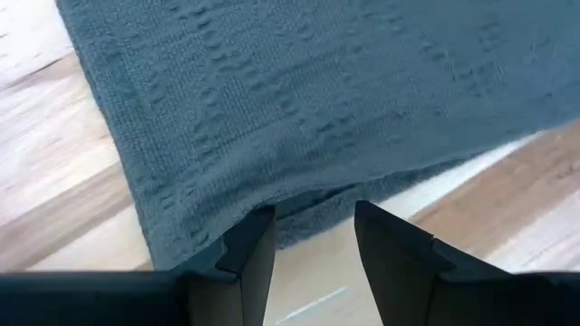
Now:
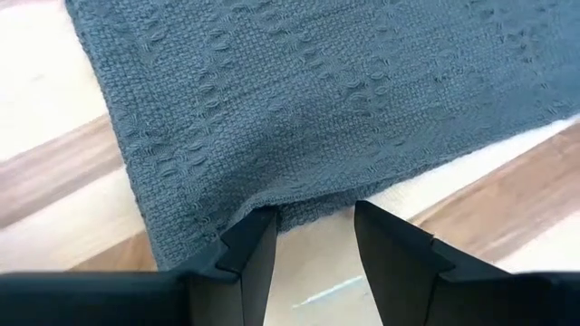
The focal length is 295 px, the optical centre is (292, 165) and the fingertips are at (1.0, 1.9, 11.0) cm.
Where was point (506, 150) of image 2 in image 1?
[458, 176]
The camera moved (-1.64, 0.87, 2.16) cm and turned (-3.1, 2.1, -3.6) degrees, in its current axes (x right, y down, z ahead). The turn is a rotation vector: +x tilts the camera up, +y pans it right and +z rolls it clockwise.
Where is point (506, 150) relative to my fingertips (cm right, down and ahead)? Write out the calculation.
Same point in image 1: (458, 176)
Lens distortion: small
Corrected for the turn = (458, 176) rotated by (3.1, -2.1, 3.6) degrees = (443, 170)
Parallax in x = 443 − 506 = -63 px
Pixels from centre = 443 − 292 = 151 px
Depth = (focal length × move right − pixels from centre × move ahead) / parallax = (295 × (-1.64) − 151 × 2.16) / (-63) = (-483.8 − 326.16) / (-63) = -809.96 / (-63) = 12.9 cm
Right of the camera = (x − centre x) × depth / focal length = (506 − 292) × 12.9 / 295 = 9.4 cm
Down from the camera = (y − centre y) × depth / focal length = (150 − 165) × 12.9 / 295 = -0.7 cm
From the fingertips = (right, down, depth) − fingertips = (9.4, -0.7, 12.9) − (1.0, 1.9, 11.0) = (8.4, -2.6, 1.9) cm
Would the fingertips close on that exact spot? no
